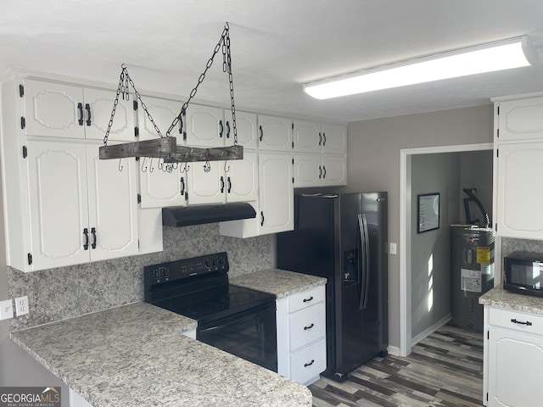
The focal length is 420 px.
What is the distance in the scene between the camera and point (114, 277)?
2967mm

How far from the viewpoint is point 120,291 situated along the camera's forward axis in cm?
300

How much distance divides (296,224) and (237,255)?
2.10ft

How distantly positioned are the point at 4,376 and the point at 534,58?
11.3 ft

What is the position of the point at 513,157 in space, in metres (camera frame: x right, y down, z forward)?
(1.87, -0.36, 3.21)

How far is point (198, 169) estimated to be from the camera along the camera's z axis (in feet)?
10.1

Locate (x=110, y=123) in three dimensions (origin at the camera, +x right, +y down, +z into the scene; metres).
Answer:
(-0.99, -0.49, 2.56)

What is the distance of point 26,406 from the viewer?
8.43 ft

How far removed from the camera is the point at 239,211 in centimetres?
324

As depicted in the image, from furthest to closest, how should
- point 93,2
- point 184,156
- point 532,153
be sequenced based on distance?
point 532,153 > point 184,156 > point 93,2

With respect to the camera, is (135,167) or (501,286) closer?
(135,167)

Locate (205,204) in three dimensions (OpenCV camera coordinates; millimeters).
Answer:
(-506, 10, 3203)

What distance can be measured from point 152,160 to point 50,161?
63cm

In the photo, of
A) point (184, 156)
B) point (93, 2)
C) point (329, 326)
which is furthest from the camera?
point (329, 326)

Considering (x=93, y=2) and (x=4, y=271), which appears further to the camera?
(x=4, y=271)

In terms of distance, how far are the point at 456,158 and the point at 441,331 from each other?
7.06ft

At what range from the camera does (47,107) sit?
235 cm

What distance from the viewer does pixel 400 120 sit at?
13.4 feet

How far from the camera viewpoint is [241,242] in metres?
3.84

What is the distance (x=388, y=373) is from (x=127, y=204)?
278 centimetres

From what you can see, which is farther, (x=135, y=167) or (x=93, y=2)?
(x=135, y=167)

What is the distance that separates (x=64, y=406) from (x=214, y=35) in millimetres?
2472

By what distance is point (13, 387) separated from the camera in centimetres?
258
